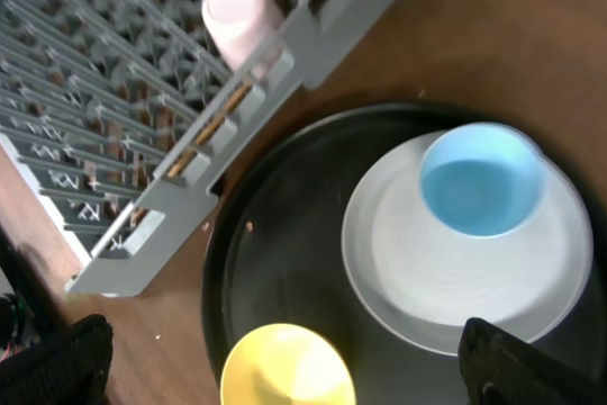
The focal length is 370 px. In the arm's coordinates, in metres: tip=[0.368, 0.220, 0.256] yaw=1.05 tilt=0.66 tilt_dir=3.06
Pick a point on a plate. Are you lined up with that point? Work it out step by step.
Plate: at (435, 277)
Where the gripper would land if lowered straight down: (371, 282)
Error right in the image ≈ 0.056 m
Error up in the image ≈ 0.005 m
Image right, in the arm's axes = (cos(yaw), sin(yaw)) = (cos(1.05), sin(1.05)) = (0.498, 0.867)
Image up, in the arm's axes = (-sin(yaw), cos(yaw)) = (-0.867, 0.498)
Move = error right × image right + error up × image up = 0.056 × (0.498, 0.867) + 0.005 × (-0.867, 0.498) = (0.024, 0.051) m
Target = tip + move = (0.368, 0.220) + (0.024, 0.051) = (0.392, 0.271) m
Distance to move = √(0.024² + 0.051²) = 0.056 m
Lined up (within 0.02 m)? 0.056 ≥ 0.02, so no
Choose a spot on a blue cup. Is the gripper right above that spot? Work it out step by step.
Blue cup: at (482, 176)
Where the gripper would land if lowered straight down: (371, 282)
Error right in the image ≈ 0.091 m
Error up in the image ≈ 0.085 m
Image right, in the arm's axes = (cos(yaw), sin(yaw)) = (cos(1.05), sin(1.05)) = (0.498, 0.867)
Image up, in the arm's axes = (-sin(yaw), cos(yaw)) = (-0.867, 0.498)
Move = error right × image right + error up × image up = 0.091 × (0.498, 0.867) + 0.085 × (-0.867, 0.498) = (-0.028, 0.121) m
Target = tip + move = (0.368, 0.220) + (-0.028, 0.121) = (0.340, 0.341) m
Distance to move = √((-0.028)² + 0.121²) = 0.124 m
Lined up (within 0.02 m)? 0.124 ≥ 0.02, so no
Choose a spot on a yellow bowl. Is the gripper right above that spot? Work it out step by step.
Yellow bowl: at (284, 367)
Where the gripper would land if lowered straight down: (371, 282)
Error right in the image ≈ -0.084 m
Error up in the image ≈ -0.081 m
Image right, in the arm's axes = (cos(yaw), sin(yaw)) = (cos(1.05), sin(1.05)) = (0.498, 0.867)
Image up, in the arm's axes = (-sin(yaw), cos(yaw)) = (-0.867, 0.498)
Move = error right × image right + error up × image up = -0.084 × (0.498, 0.867) + (-0.081) × (-0.867, 0.498) = (0.028, -0.113) m
Target = tip + move = (0.368, 0.220) + (0.028, -0.113) = (0.396, 0.107) m
Distance to move = √(0.028² + (-0.113)²) = 0.116 m
Lined up (within 0.02 m)? 0.116 ≥ 0.02, so no
